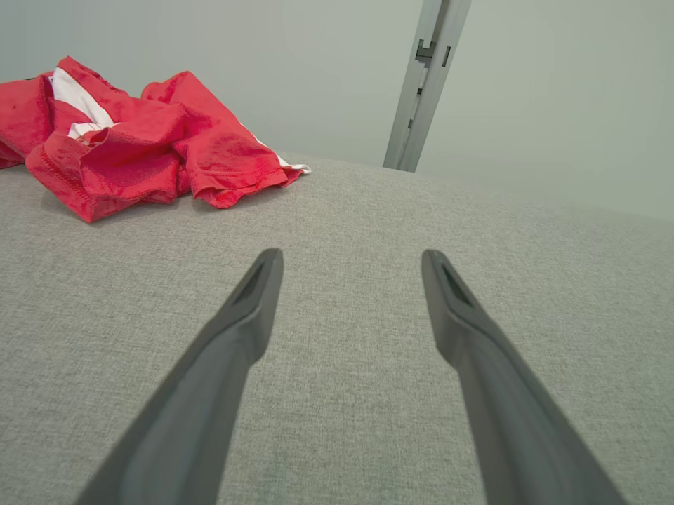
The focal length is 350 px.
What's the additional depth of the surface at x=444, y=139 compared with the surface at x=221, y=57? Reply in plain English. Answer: My estimate is 9.9 centimeters.
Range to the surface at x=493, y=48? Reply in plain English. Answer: Maybe 60.9 centimeters.
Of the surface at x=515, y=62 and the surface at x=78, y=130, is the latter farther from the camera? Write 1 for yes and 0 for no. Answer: 0
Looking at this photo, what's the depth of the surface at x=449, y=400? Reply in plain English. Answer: Approximately 19.3 centimeters.
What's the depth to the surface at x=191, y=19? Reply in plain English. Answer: Its depth is about 57.5 centimeters.
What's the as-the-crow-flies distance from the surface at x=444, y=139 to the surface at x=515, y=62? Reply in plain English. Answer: 18.6 centimeters or so.
